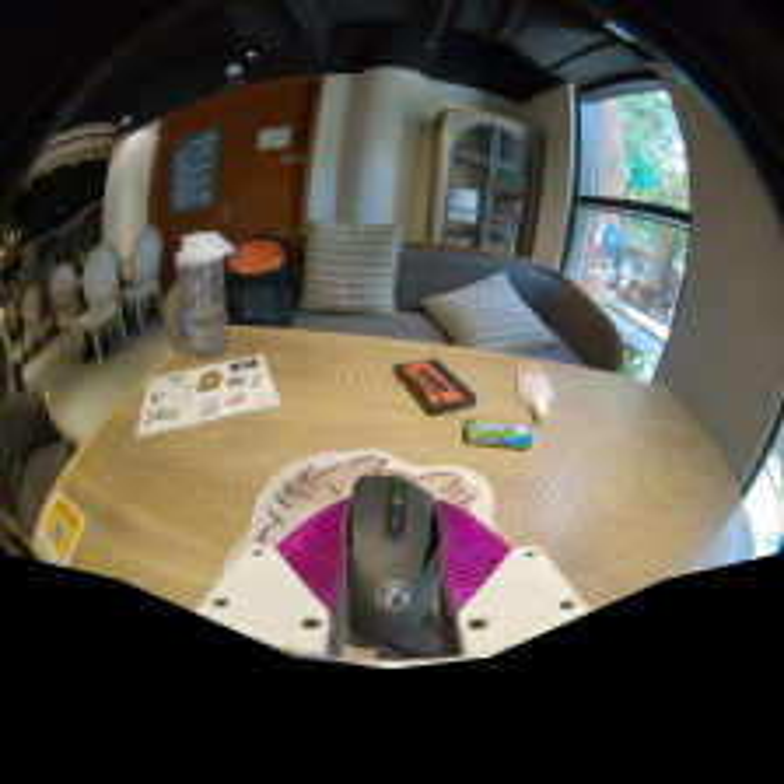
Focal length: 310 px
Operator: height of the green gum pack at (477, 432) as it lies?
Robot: 2.3 centimetres
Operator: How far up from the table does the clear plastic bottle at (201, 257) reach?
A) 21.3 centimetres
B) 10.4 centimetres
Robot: A
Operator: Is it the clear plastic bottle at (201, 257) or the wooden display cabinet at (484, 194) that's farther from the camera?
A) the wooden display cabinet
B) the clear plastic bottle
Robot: A
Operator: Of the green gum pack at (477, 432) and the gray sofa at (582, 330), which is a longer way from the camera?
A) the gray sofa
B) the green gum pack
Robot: A
